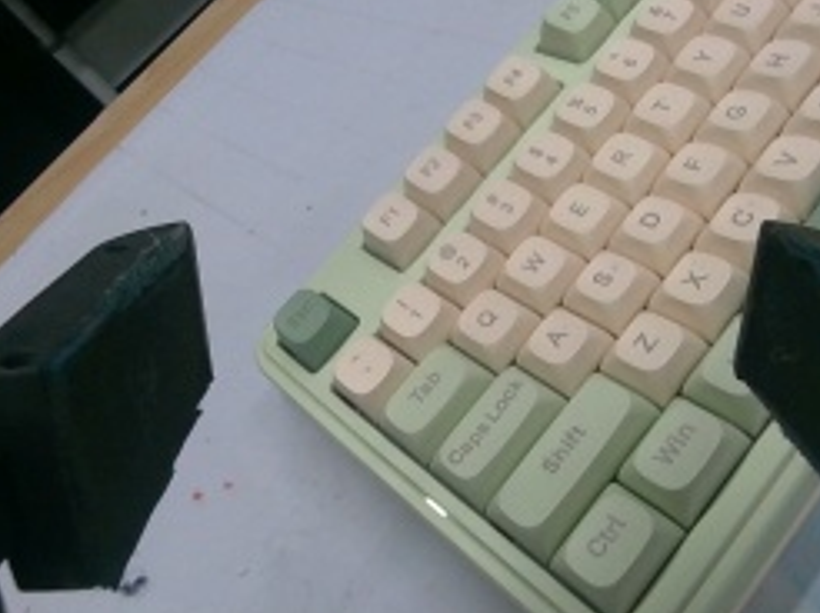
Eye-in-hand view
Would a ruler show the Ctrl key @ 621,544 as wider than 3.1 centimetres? no
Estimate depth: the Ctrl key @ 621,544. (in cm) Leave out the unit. 14.0
